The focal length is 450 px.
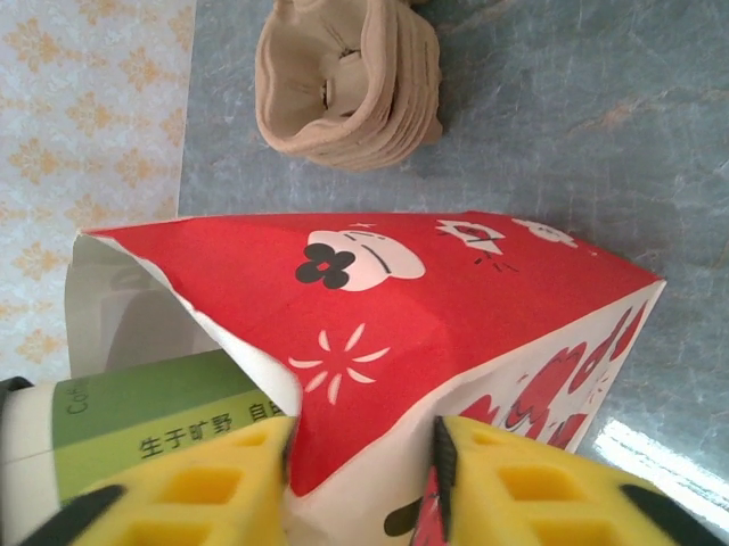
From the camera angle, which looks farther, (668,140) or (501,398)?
(668,140)

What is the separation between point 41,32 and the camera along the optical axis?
53.8 centimetres

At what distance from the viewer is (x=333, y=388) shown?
9.1cm

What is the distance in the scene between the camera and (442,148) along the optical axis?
344 millimetres

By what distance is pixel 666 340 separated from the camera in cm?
25.5

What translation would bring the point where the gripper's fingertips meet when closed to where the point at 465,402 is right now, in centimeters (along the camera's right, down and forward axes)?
(2.1, -0.6, 0.3)

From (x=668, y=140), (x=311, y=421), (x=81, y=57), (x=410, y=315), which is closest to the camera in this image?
(x=311, y=421)

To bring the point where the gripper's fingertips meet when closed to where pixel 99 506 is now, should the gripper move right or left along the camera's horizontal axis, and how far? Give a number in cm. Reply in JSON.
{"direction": "left", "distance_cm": 3.6}

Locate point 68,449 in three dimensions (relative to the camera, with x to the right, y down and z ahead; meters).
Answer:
(-0.075, 0.045, 0.111)

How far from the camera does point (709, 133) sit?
0.764 feet

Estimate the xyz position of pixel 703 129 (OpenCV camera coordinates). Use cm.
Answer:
(17.8, -7.5, 23.5)

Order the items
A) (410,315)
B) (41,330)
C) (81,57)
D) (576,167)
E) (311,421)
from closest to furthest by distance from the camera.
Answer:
(311,421)
(410,315)
(576,167)
(81,57)
(41,330)

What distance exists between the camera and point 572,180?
282 millimetres

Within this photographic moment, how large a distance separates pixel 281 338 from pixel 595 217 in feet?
0.793

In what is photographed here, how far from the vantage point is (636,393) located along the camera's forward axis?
268 mm

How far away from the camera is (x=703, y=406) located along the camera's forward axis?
0.808ft

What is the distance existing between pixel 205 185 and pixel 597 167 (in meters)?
0.488

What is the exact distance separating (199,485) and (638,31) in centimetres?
30.5

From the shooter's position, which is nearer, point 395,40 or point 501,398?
point 501,398

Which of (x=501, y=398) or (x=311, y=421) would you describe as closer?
(x=311, y=421)

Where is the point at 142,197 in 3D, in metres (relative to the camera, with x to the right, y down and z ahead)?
(-0.357, -0.114, 0.699)

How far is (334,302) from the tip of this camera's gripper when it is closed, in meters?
0.034

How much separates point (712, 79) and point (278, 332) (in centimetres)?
26.3

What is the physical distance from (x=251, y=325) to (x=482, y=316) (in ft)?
0.191

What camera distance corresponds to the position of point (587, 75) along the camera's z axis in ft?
0.885

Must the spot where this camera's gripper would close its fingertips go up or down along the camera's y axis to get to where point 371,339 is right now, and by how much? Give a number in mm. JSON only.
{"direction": "up", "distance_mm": 19}

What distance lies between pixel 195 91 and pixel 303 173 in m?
0.255
